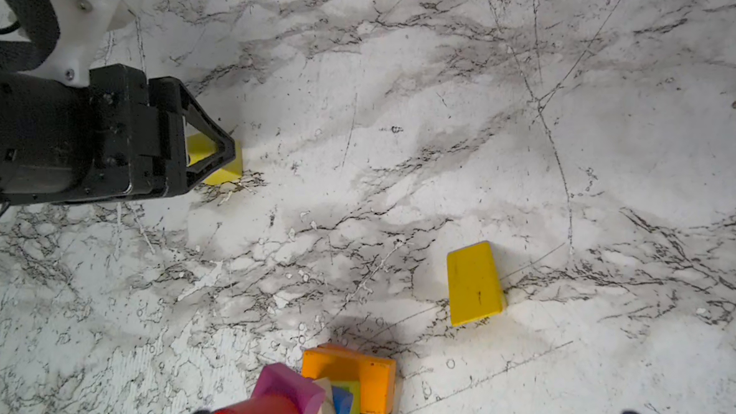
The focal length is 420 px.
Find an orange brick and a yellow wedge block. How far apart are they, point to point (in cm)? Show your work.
Orange brick: pixel (332, 362), depth ≈ 25.6 cm
Yellow wedge block: pixel (478, 297), depth ≈ 23.6 cm
Difference in the image plane ≈ 9.6 cm
Depth difference = 25.6 - 23.6 = 2.0 cm
Distance = √(difference in the image plane² + depth difference²) = √(9.6² + 2.0²) = 9.8 cm
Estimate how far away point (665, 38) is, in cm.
26.1
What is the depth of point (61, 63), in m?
0.23
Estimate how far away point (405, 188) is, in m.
0.29
